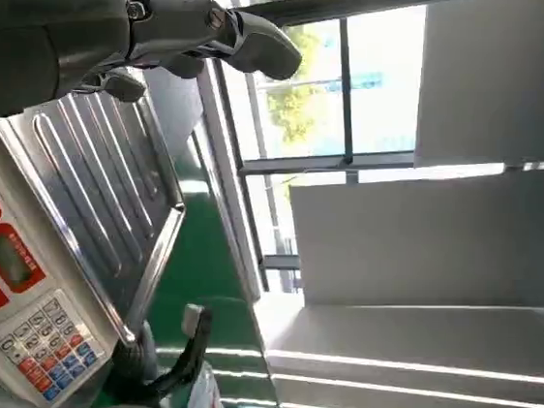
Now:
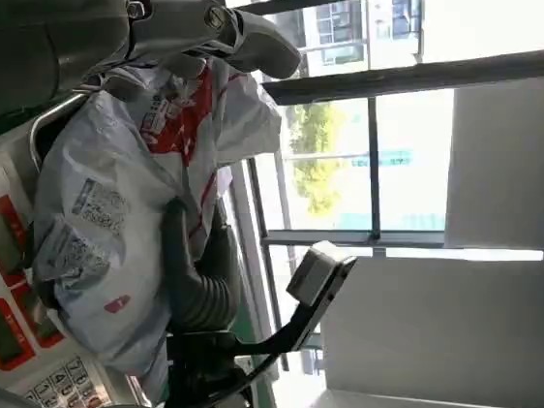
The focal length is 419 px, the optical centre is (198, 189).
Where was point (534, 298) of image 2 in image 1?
[495, 209]
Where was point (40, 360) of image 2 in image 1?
[15, 306]
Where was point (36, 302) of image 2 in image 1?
[2, 249]
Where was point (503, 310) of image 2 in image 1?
[467, 223]
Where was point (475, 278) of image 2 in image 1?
[442, 195]
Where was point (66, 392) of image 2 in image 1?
[46, 333]
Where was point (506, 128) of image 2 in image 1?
[476, 44]
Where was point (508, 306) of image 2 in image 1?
[471, 219]
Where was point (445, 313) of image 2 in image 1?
[414, 230]
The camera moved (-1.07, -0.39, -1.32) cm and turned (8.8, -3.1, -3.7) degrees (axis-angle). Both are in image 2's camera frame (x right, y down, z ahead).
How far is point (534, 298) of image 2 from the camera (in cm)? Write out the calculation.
In image 1: (495, 209)
Lens distortion: small
Corrected for the turn = (495, 209) rotated by (-8.8, 3.1, 3.7) degrees = (534, 298)
Disparity in x = 534 - 534 = 0 px, too small to triangulate
Depth by eye ≈ 216.2 cm
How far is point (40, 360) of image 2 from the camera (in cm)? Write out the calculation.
In image 1: (15, 306)
Lens distortion: small
Corrected for the turn = (15, 306) rotated by (-8.8, 3.1, 3.7) degrees = (23, 363)
Disparity in x = 23 - 40 = -17 px
Pixels from centre = 23 - 198 = -175 px
Depth = (focal length × move right - pixels from centre × move ahead) / disparity = (419 × (-1.07) - (-175) × (-1.32)) / (-17) = (-448.33 - 231) / (-17) = -679.33 / (-17) = 40.0 cm
